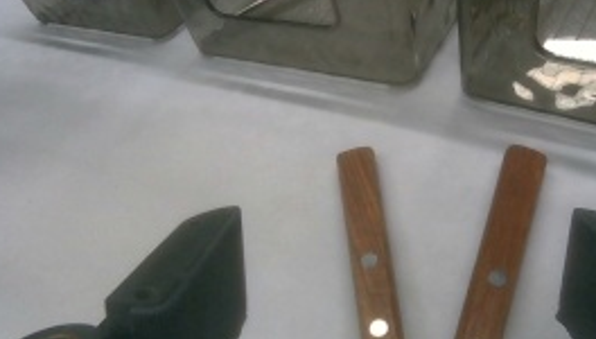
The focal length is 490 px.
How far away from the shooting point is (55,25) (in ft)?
1.35

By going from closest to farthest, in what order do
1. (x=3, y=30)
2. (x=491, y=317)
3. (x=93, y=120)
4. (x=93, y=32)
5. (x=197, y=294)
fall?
(x=197, y=294) < (x=491, y=317) < (x=93, y=120) < (x=93, y=32) < (x=3, y=30)

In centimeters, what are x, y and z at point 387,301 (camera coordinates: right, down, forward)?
(2.9, 4.3, 15.6)

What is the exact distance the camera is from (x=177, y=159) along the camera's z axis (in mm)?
260

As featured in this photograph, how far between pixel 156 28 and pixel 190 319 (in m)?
0.30

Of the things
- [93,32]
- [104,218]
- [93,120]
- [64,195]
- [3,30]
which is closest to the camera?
[104,218]

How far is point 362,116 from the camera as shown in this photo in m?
0.24

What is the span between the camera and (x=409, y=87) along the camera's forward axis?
245 mm

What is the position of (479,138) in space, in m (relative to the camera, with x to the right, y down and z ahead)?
(0.080, -0.014, 0.209)

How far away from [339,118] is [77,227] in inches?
5.37

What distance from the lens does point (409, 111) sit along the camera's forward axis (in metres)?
0.23

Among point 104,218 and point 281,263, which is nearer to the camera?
point 281,263

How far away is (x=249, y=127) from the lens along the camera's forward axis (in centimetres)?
26.0

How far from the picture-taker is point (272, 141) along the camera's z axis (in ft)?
0.81

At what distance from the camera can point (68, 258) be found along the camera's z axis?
23.4 cm

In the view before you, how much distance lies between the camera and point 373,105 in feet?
0.80

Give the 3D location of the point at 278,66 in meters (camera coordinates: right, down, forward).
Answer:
(-0.010, -0.058, 0.289)

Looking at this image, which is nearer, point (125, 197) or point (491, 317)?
point (491, 317)

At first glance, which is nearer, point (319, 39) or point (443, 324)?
point (443, 324)

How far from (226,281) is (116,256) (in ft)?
0.51

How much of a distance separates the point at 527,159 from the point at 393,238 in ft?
0.20
